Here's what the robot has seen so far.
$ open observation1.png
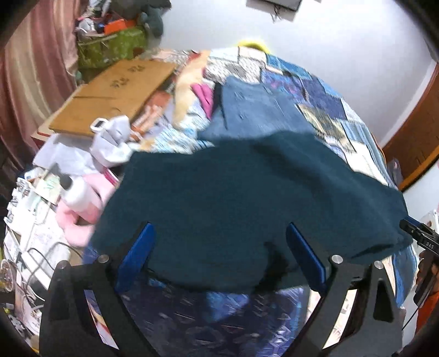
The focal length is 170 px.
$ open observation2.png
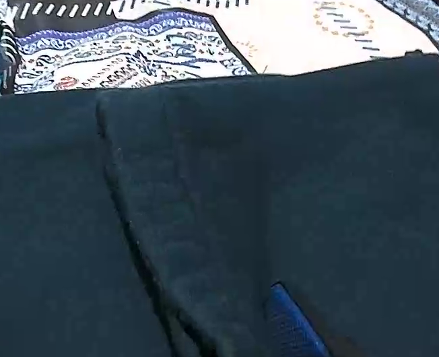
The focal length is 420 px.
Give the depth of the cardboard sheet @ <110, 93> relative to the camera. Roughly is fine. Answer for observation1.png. Depth: 428 mm.
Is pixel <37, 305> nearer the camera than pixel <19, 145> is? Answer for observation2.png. Yep
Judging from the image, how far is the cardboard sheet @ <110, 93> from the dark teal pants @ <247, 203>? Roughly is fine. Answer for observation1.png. roughly 562 mm
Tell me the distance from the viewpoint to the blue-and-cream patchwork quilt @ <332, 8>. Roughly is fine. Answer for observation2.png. The depth is 341 mm.
